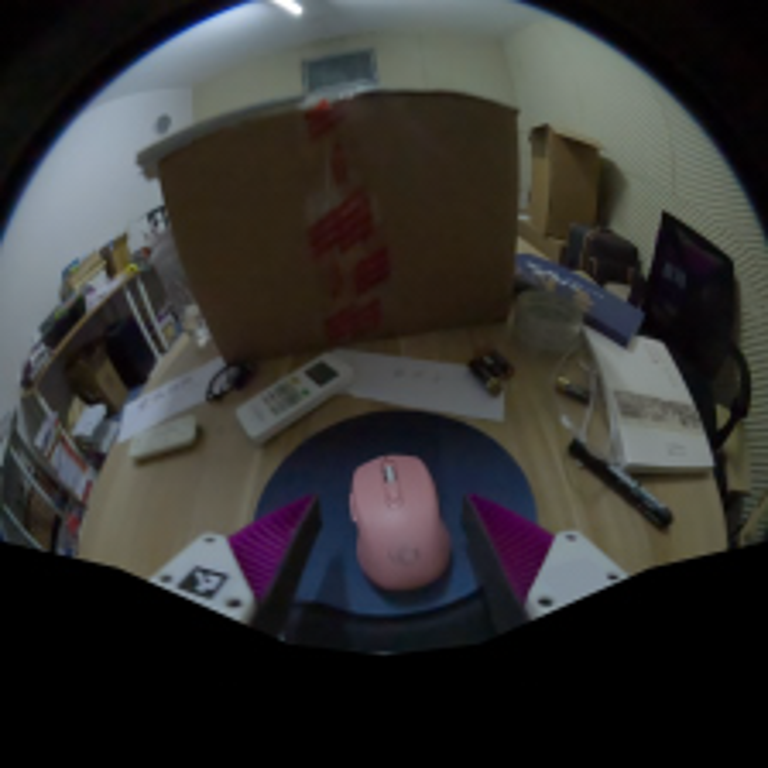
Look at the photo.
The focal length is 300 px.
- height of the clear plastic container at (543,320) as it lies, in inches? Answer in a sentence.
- As it sits, the clear plastic container at (543,320) is 2.1 inches tall.
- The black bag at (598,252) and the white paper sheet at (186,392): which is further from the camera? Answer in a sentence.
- For the black bag at (598,252) versus the white paper sheet at (186,392), the deeper object is the black bag.
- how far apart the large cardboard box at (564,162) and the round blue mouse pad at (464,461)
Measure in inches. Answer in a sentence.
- The vector from the large cardboard box at (564,162) to the round blue mouse pad at (464,461) has a length of 80.8 inches.
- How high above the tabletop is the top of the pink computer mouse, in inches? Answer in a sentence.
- Measured up from the tabletop, the highest point of the pink computer mouse is at 1.6 inches.
